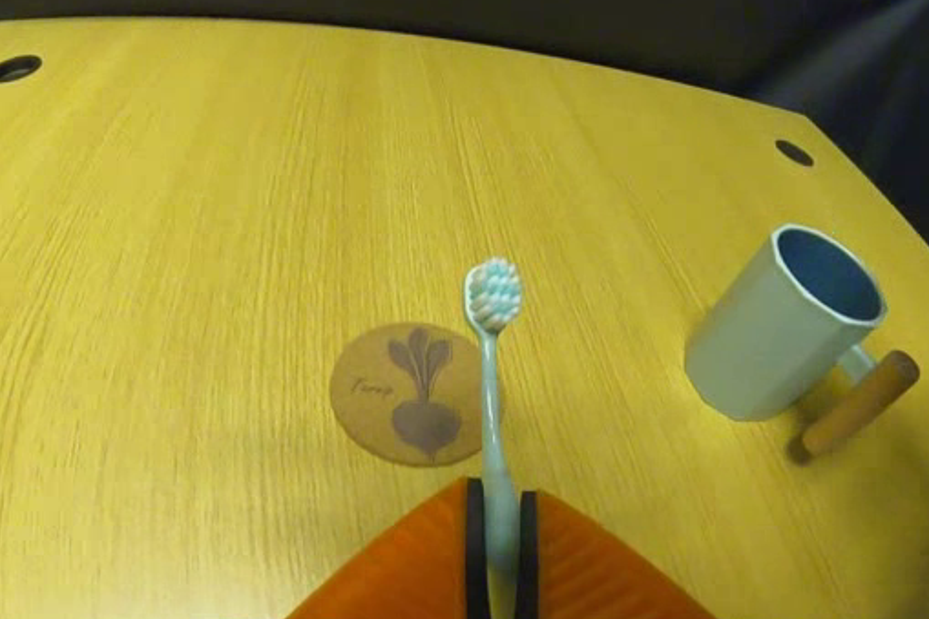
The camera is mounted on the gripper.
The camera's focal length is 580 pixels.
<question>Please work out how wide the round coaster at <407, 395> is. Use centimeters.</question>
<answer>6.9 cm</answer>
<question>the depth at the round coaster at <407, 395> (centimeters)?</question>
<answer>It's 25.9 cm away.</answer>
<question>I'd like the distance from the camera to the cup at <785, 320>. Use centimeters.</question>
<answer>Depth: 25.7 cm.</answer>
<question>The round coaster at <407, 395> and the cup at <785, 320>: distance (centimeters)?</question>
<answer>Somewhere around 18.3 cm.</answer>
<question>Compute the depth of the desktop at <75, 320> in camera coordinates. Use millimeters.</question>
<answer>Around 226 mm.</answer>
